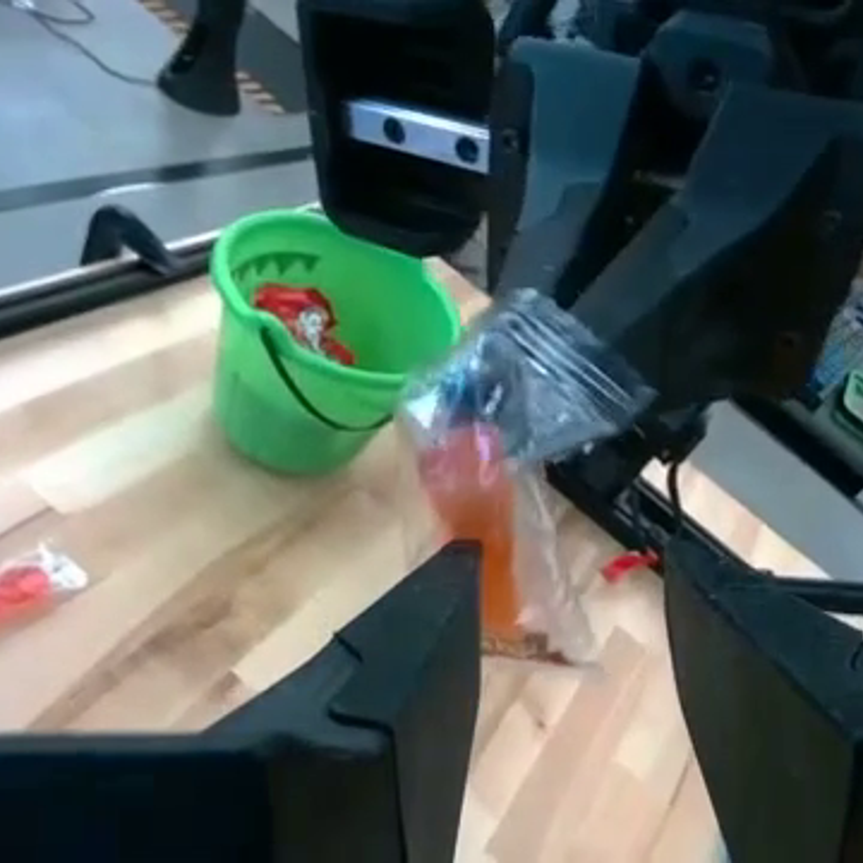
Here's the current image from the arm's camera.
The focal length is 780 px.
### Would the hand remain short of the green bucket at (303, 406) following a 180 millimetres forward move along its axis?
Yes

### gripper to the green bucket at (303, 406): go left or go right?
left

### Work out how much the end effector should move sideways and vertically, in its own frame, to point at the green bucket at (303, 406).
Left by 135 millimetres, then down by 87 millimetres

